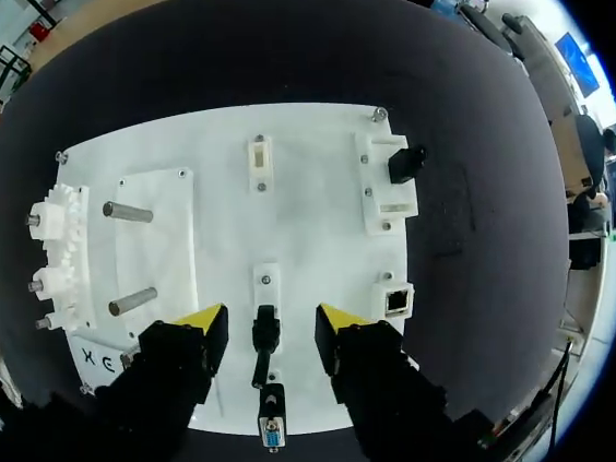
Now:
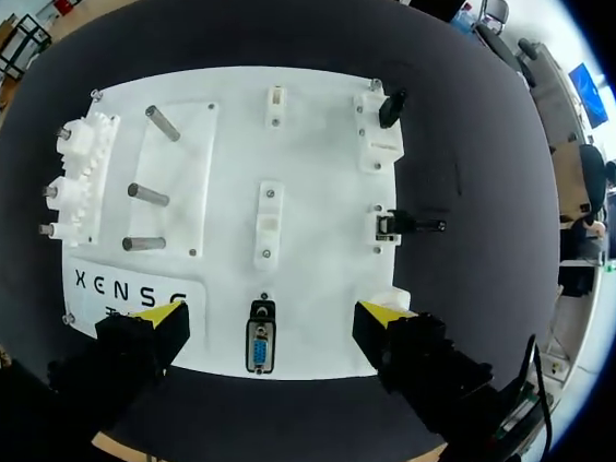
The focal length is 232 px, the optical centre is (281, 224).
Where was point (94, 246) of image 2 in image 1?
[94, 330]
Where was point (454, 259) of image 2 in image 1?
[467, 300]
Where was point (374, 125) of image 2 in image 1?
[383, 180]
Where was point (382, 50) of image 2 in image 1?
[379, 63]
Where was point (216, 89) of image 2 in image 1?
[189, 144]
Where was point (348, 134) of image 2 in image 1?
[351, 188]
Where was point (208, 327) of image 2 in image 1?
[220, 401]
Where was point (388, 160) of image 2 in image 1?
[399, 218]
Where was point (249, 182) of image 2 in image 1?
[240, 265]
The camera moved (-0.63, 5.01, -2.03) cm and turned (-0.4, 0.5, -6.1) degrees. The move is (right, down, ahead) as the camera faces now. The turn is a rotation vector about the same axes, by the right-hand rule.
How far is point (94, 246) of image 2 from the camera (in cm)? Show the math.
In image 1: (94, 330)
Lens distortion: too large to triangulate
Depth ≈ 15.1 cm
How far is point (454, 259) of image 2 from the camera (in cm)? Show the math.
In image 1: (467, 300)
Lens distortion: too large to triangulate
Depth ≈ 16.8 cm
